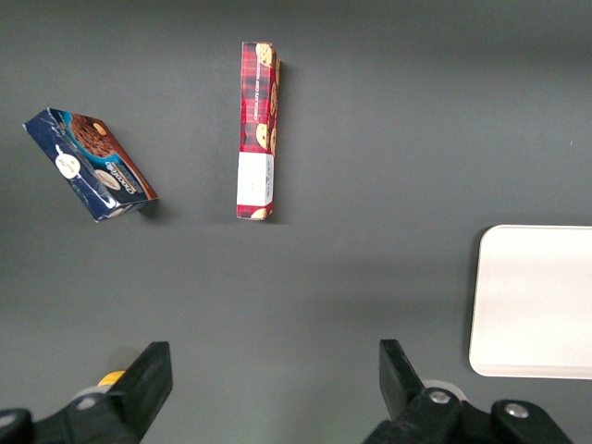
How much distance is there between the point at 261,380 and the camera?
62.5 centimetres

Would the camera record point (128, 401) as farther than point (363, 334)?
No

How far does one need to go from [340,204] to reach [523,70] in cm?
33.9

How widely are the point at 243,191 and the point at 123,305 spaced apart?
30.9cm

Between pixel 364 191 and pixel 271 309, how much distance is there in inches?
9.78

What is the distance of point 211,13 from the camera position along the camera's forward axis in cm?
53.0

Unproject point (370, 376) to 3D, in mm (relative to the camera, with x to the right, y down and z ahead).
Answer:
(124, 259, 620)

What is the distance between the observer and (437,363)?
2.022ft

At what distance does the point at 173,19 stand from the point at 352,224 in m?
0.41

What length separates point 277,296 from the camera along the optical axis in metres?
0.60

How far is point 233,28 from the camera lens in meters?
0.53

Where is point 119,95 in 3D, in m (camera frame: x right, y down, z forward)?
(-0.275, -0.202, 0.548)

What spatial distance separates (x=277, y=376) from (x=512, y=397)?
0.42m

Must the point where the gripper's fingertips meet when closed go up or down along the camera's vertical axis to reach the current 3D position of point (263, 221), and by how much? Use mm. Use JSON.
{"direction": "up", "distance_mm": 61}

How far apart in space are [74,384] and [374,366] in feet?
1.73

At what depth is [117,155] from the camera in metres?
0.53

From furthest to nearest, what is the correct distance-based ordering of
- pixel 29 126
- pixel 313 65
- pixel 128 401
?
pixel 313 65 → pixel 29 126 → pixel 128 401

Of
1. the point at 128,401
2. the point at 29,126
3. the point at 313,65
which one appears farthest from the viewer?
the point at 313,65

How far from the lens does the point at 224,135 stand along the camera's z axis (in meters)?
0.56

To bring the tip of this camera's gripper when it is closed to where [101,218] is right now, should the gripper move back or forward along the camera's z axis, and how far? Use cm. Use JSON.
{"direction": "forward", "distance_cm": 30.1}

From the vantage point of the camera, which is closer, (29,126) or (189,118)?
(29,126)

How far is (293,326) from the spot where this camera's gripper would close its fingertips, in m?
0.46

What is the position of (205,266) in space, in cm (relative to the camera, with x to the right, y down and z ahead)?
(-15.3, 6.6, 59.1)

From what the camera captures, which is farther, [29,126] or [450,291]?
[450,291]

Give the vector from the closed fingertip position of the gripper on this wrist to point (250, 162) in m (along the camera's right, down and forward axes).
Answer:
(-0.053, -0.139, 0.318)

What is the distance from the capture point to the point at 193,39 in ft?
1.76

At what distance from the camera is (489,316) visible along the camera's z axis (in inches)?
23.58
